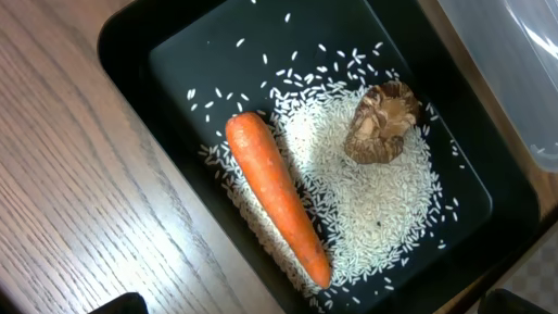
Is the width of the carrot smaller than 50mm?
Yes.

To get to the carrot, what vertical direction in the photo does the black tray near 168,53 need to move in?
Down.

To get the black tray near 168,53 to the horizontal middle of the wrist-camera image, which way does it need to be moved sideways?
Right.

